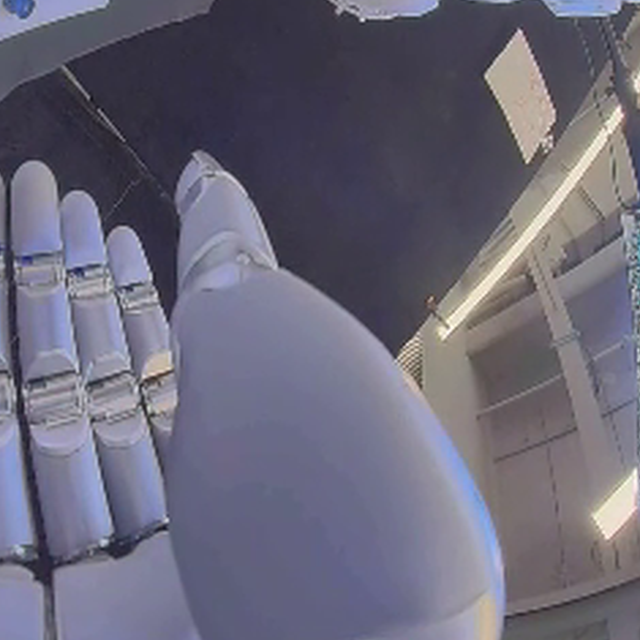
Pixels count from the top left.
Query: Which one is deeper in the image, pixel 551,442 or pixel 461,9?
Result: Pixel 551,442 is farther.
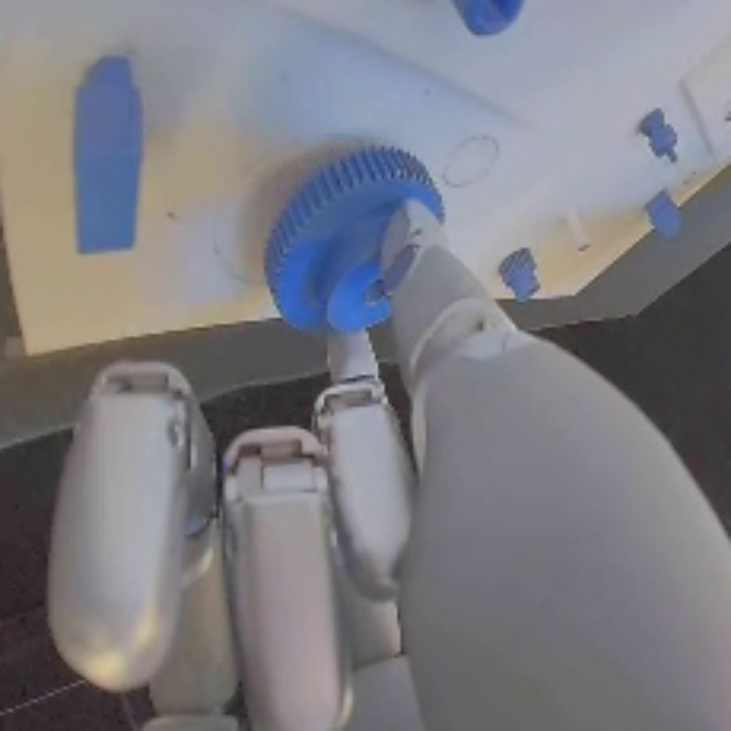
Query: Which one is deeper in the image, pixel 649,392 or pixel 497,74?
Result: Pixel 649,392 is farther.
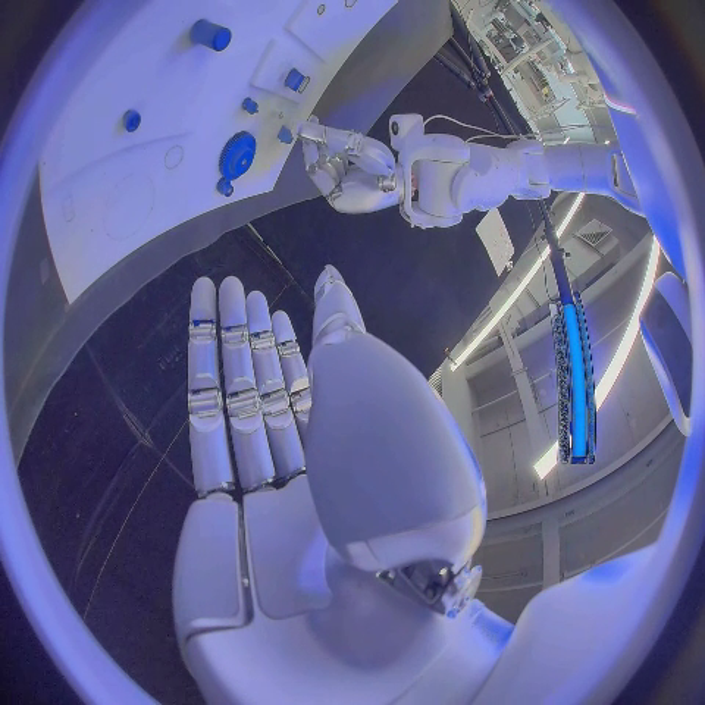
Query: Which one is deeper in the image, pixel 370,288 or pixel 504,423?
Result: Pixel 504,423 is farther.
